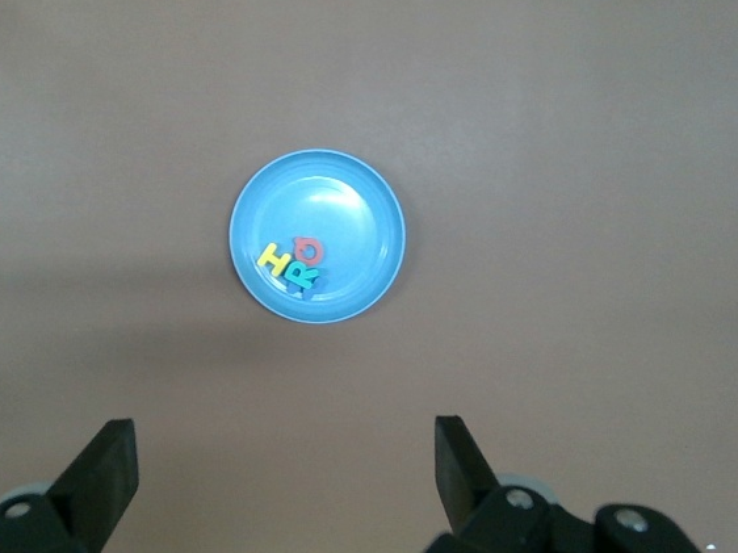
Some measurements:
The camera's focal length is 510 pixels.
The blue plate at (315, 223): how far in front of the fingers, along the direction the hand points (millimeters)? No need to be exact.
Around 432 millimetres
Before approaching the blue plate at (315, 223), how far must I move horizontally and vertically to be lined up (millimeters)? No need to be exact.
9 millimetres right, 28 millimetres up
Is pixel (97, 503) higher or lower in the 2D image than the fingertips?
Lower
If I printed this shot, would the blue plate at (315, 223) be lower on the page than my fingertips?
No
